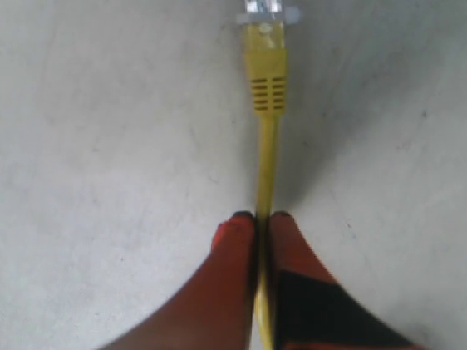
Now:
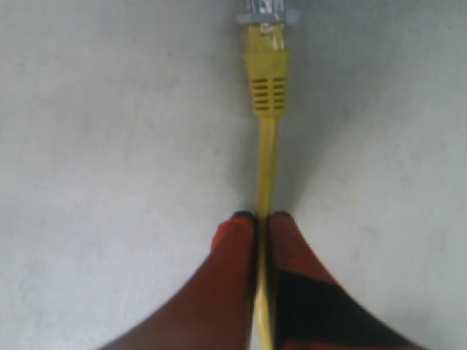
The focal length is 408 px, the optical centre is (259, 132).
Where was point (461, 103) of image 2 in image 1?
out of view
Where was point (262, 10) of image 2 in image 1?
moved
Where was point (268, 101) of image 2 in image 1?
moved
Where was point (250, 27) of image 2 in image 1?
moved
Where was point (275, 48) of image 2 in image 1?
moved
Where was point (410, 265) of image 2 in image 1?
out of view
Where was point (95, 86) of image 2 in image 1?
out of view
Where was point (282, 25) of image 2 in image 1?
moved
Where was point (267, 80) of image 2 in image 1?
moved
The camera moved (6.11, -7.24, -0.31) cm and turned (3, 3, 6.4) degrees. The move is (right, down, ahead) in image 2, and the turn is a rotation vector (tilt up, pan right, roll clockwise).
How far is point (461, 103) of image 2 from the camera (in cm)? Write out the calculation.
Same point in image 1: out of view, so can't triangulate
Depth by eye ≈ 14.0 cm
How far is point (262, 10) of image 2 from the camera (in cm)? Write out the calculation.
Same point in image 1: it moved, so can't triangulate
Depth by eye ≈ 10.7 cm
